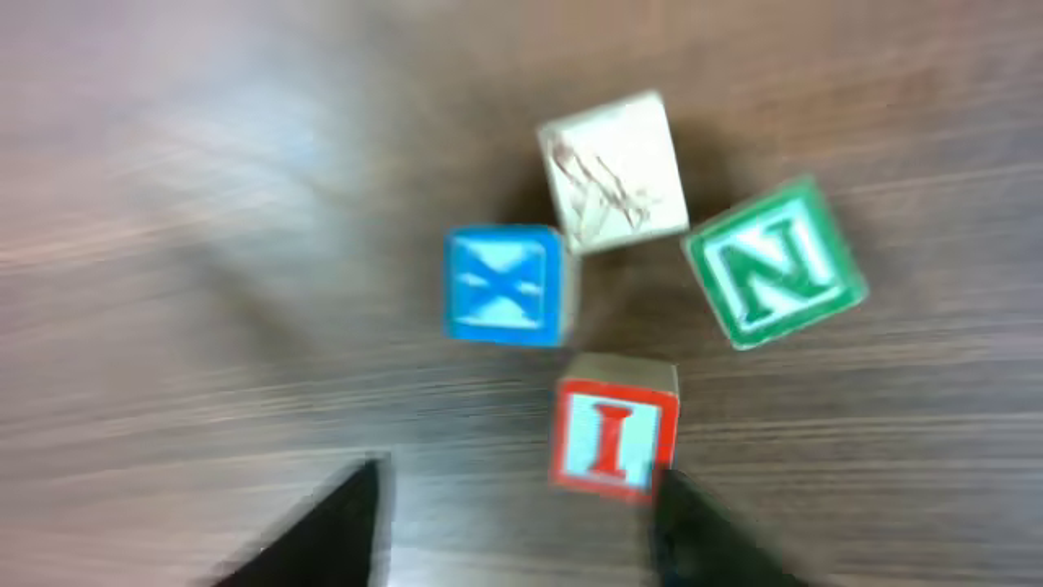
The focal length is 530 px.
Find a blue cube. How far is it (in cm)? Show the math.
Position in the image: (509, 266)
Endpoints: (510, 225), (510, 344)
Apparent size = 344 − 225 = 119 px
Physical size ≈ 3.1 cm
Distance from the camera = focal length × physical size / apparent size = 530 × 3.1 / 119 = 13.8 cm
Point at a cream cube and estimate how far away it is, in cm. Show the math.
Position in the image: (610, 160)
Endpoints: (598, 107), (630, 242)
Apparent size = √((630 − 598)² + (242 − 107)²) = 139 px
Physical size ≈ 3.3 cm
Distance from the camera = focal length × physical size / apparent size = 530 × 3.3 / 139 = 12.6 cm
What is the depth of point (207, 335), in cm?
20.5
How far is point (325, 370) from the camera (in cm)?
19.2
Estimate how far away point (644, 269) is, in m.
0.157
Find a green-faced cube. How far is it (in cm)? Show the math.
Position in the image: (779, 278)
Endpoints: (710, 298), (840, 235)
Apparent size = √((840 − 710)² + (298 − 235)²) = 144 px
Physical size ≈ 3.1 cm
Distance from the camera = focal length × physical size / apparent size = 530 × 3.1 / 144 = 11.4 cm
